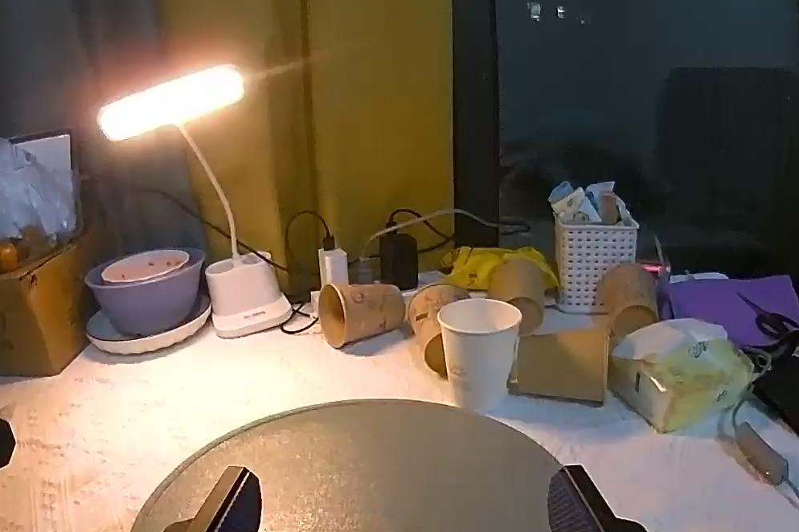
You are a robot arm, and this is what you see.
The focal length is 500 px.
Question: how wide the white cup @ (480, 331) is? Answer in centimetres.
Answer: 6.0 cm

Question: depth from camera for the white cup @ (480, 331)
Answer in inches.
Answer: 15.2 in

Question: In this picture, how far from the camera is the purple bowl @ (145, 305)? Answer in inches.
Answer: 20.9 in

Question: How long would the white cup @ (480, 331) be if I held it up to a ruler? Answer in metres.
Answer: 0.098 m

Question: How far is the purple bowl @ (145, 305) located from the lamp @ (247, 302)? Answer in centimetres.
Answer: 13.7 cm

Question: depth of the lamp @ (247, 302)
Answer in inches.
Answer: 24.3 in

